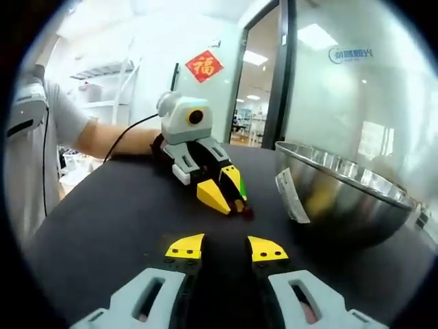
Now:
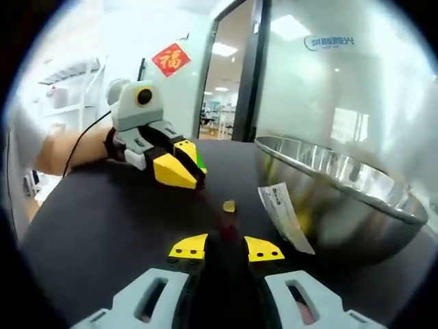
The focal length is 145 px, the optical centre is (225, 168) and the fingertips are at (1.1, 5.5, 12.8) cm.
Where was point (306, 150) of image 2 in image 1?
[316, 153]
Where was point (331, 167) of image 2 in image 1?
[338, 169]
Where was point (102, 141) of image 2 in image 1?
[149, 144]
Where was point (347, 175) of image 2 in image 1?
[352, 177]
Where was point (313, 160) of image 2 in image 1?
[324, 163]
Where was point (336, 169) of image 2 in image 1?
[343, 172]
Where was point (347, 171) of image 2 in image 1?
[352, 174]
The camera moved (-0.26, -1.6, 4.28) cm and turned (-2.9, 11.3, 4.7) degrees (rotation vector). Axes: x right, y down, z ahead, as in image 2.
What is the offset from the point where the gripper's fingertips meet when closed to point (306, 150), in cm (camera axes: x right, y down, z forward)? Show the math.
Match in image 1: (316, 153)
Lens distortion: too large to triangulate
Estimated depth ≈ 16.2 cm
Right of the camera ≈ 10.2 cm
Down from the camera ≈ -2.3 cm
From the fingertips = (right, down, depth) − fingertips = (10.2, -2.3, 16.2) − (1.1, 5.5, 12.8) = (9.1, -7.8, 3.4) cm
Would the fingertips close on that exact spot? no
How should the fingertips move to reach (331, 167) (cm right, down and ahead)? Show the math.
Match in image 1: (338, 169)
Lens distortion: too large to triangulate
Estimated depth ≈ 15.3 cm
Right of the camera ≈ 13.9 cm
Down from the camera ≈ -0.1 cm
From the fingertips = (right, down, depth) − fingertips = (13.9, -0.1, 15.3) − (1.1, 5.5, 12.8) = (12.8, -5.6, 2.5) cm
Would the fingertips close on that exact spot? no
